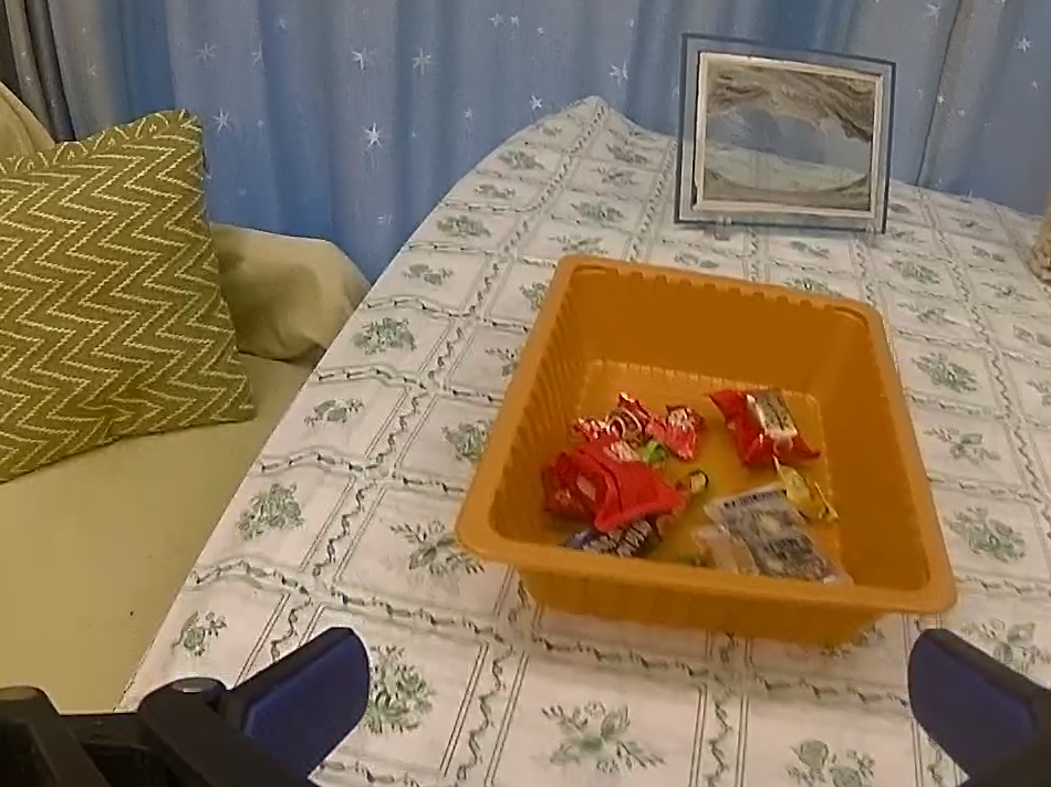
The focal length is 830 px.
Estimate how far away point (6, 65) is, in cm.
94.0
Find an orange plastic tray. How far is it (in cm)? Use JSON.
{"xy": [670, 336], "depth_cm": 54.7}
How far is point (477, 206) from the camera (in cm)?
72.3
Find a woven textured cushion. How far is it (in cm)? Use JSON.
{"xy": [74, 256], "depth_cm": 79.1}
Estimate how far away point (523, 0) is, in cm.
91.9
